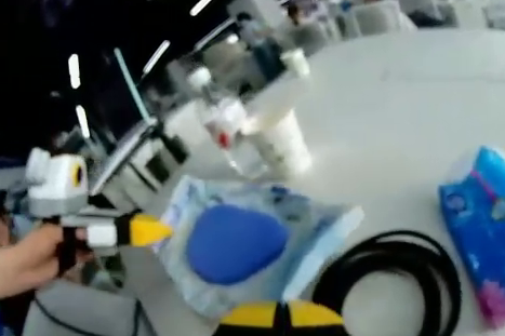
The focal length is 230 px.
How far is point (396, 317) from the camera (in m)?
0.130
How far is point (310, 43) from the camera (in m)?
2.290
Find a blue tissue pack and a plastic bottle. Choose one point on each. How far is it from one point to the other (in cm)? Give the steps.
Blue tissue pack: pixel (208, 270), depth ≈ 17.9 cm
Plastic bottle: pixel (222, 115), depth ≈ 27.4 cm
Gap in the image plane ≈ 16.8 cm
Depth gap = 27.4 - 17.9 = 9.5 cm
Total distance = √(gap in the image plane² + depth gap²) = √(16.8² + 9.5²) = 19.3 cm
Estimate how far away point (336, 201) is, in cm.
23.5
